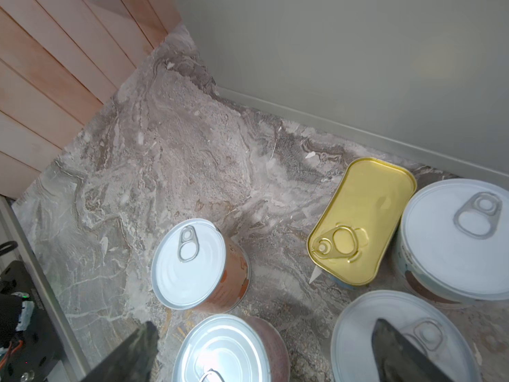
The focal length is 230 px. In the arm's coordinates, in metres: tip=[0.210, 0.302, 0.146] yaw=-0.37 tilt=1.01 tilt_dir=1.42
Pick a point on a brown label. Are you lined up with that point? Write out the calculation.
Brown label: pixel (277, 358)
Going straight down, the gripper lands at: (308, 334)
Gap right in the image ≈ -0.019 m
Gap up in the image ≈ -0.015 m
Image right, in the arm's axes = (cos(yaw), sin(yaw)) = (cos(-0.37), sin(-0.37)) = (0.932, -0.362)
Image up, in the arm's axes = (-sin(yaw), cos(yaw)) = (0.362, 0.932)
Move = gap right * image right + gap up * image up = -0.019 * (0.932, -0.362) + (-0.015) * (0.362, 0.932) = (-0.023, -0.007) m
New position = tip + move = (0.210, 0.302) + (-0.023, -0.007) = (0.187, 0.295) m
Length of the move = sqrt((-0.023)^2 + (-0.007)^2) = 0.024 m
Lined up (within 0.02 m)? 0.024 >= 0.02, so no
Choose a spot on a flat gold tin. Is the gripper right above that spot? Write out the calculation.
Flat gold tin: pixel (362, 220)
Going straight down, the gripper lands at: (308, 334)
Gap right in the image ≈ 0.058 m
Gap up in the image ≈ 0.074 m
Image right, in the arm's axes = (cos(yaw), sin(yaw)) = (cos(-0.37), sin(-0.37)) = (0.932, -0.362)
Image up, in the arm's axes = (-sin(yaw), cos(yaw)) = (0.362, 0.932)
Move = gap right * image right + gap up * image up = 0.058 * (0.932, -0.362) + 0.074 * (0.362, 0.932) = (0.081, 0.048) m
New position = tip + move = (0.210, 0.302) + (0.081, 0.048) = (0.291, 0.350) m
Length of the move = sqrt(0.081^2 + 0.048^2) = 0.094 m
Lined up (within 0.02 m)? 0.094 >= 0.02, so no
